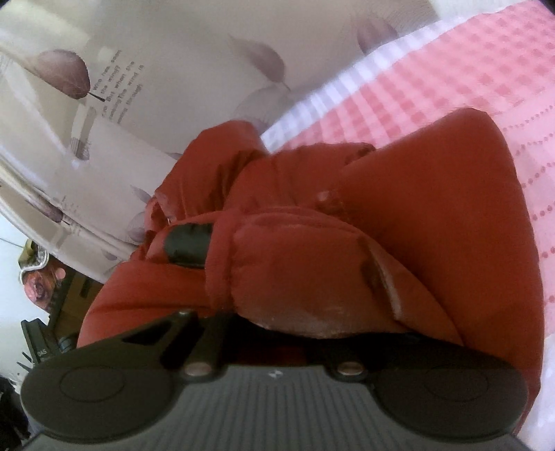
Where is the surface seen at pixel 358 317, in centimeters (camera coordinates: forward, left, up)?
(7.2, -2.3, -2.4)

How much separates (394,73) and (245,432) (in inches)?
12.36

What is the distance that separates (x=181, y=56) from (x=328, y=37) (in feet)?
0.608

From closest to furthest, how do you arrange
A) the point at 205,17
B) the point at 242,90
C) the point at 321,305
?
1. the point at 321,305
2. the point at 205,17
3. the point at 242,90

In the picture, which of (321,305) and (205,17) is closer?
(321,305)

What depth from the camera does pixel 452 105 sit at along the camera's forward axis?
0.503 feet

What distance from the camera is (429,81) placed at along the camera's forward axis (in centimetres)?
18.2

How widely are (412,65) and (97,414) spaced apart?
332 mm

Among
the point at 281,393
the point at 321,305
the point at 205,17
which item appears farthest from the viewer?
the point at 205,17

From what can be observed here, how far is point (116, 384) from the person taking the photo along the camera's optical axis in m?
0.044

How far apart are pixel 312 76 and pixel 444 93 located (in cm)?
18.6

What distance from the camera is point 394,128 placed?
0.195 m

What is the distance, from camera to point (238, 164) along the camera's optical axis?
225 millimetres

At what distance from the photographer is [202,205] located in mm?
220

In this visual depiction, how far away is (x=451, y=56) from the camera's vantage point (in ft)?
0.559

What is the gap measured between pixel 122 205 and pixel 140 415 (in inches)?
26.15

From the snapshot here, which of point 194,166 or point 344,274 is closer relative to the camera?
point 344,274

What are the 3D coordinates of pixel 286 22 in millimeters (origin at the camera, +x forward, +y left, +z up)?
(231, -8, 250)

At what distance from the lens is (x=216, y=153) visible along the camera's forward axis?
22.9 centimetres

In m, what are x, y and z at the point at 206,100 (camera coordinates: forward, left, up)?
(0.320, 0.102, 0.188)

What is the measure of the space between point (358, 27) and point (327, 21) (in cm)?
3.8

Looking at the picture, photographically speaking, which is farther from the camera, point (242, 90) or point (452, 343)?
point (242, 90)

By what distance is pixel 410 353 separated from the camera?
0.060 metres
